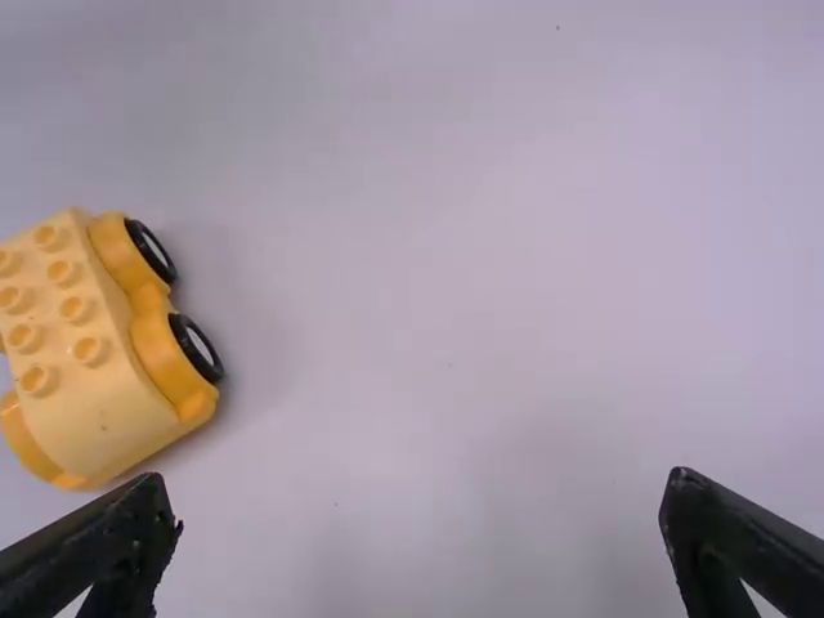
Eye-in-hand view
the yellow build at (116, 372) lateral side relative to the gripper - left
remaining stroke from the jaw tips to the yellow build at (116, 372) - 5.2 cm
